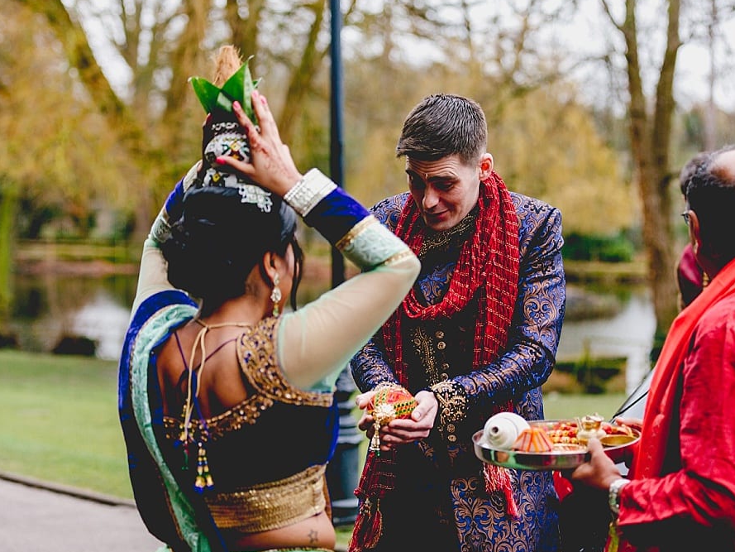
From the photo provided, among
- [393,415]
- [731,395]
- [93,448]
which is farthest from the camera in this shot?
[93,448]

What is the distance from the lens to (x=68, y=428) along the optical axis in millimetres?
12833

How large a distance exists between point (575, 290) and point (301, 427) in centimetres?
3741

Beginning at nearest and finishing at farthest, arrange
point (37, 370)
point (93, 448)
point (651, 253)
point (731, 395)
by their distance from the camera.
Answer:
point (731, 395) → point (93, 448) → point (651, 253) → point (37, 370)

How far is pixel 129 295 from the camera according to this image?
40.8 metres

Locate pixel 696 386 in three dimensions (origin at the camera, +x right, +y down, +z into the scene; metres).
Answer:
(0.72, 0.24, 2.15)

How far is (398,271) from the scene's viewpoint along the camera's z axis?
2103 mm

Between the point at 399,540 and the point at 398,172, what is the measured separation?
1864cm

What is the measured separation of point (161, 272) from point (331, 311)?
0.63m

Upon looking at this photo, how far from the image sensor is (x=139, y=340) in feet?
7.43

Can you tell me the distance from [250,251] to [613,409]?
42.1 feet

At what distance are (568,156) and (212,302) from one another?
81.3 feet

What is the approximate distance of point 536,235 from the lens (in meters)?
2.98

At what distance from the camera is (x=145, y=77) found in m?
19.7

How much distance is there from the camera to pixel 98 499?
8052mm

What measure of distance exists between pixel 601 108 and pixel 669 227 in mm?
4685

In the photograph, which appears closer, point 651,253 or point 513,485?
point 513,485

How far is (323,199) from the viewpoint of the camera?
2.10m

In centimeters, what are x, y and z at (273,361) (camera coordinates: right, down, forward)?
(-20, 18, 208)

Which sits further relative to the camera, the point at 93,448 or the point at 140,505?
the point at 93,448

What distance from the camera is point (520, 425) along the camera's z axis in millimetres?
2539

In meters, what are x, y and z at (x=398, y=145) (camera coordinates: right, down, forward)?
(0.09, -0.40, 3.05)

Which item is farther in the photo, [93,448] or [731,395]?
[93,448]
